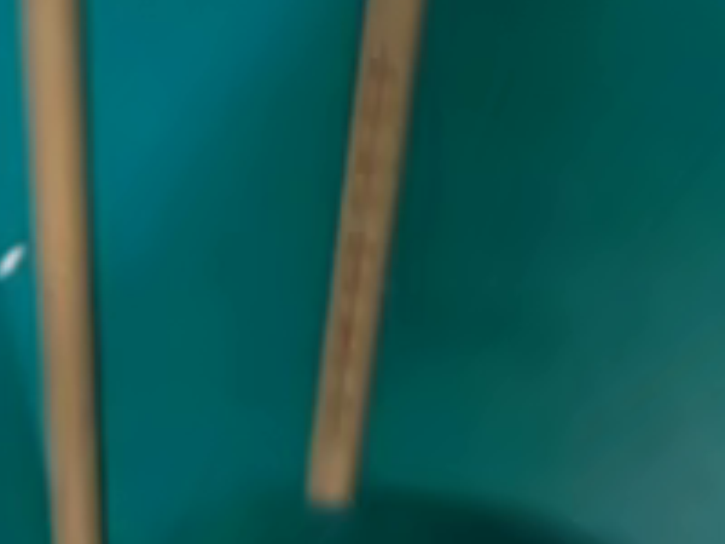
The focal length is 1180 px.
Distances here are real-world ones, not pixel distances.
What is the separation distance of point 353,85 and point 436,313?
0.037 metres

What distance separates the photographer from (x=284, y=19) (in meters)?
0.169

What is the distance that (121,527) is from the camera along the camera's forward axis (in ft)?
0.701

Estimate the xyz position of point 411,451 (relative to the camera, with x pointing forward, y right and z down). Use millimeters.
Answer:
(192, 8, 29)

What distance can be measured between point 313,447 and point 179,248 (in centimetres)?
3.8

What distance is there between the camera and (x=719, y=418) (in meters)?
0.175

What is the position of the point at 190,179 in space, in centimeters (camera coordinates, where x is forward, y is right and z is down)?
(18.3, -2.5, -1.4)

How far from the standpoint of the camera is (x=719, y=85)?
0.155 m

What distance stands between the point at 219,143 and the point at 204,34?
0.016 m

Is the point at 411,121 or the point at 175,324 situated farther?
the point at 175,324

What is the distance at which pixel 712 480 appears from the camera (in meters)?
0.179

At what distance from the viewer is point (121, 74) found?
7.06 inches

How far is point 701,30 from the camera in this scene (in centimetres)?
15.3

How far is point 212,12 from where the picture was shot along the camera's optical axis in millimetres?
172

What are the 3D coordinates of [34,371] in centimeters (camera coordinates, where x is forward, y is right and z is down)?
(20.3, -5.2, 1.6)

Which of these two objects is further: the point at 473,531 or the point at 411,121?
the point at 473,531

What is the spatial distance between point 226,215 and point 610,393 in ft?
0.210

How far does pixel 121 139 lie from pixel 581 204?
0.069m

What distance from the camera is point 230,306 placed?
19.0 centimetres
